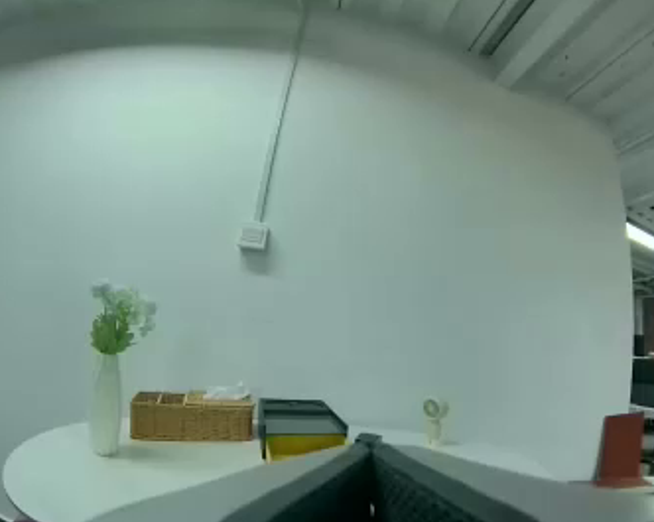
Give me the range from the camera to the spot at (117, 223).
1.004 m

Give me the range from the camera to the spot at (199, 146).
1.100 m

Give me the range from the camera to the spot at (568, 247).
1.155 m

